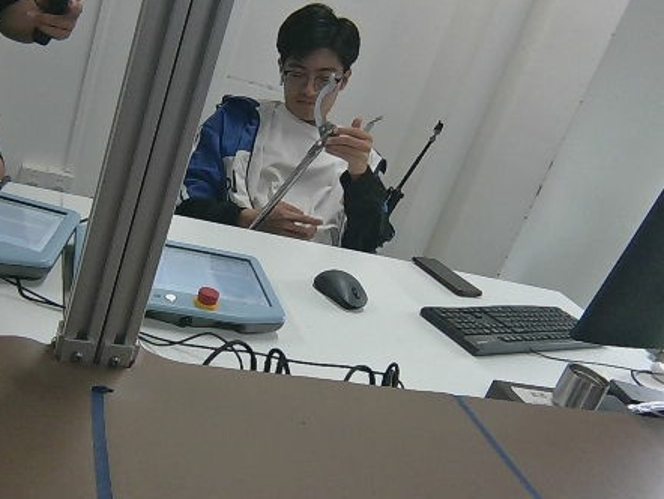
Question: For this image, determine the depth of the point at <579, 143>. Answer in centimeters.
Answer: 230.3 centimeters

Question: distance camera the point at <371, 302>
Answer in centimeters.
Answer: 125.5 centimeters

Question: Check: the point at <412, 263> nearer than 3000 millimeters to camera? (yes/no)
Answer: yes

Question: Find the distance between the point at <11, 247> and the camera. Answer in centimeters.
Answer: 89.8 centimeters

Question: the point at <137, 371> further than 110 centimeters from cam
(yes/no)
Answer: no

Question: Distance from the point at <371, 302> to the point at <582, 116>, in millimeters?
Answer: 1341 millimeters

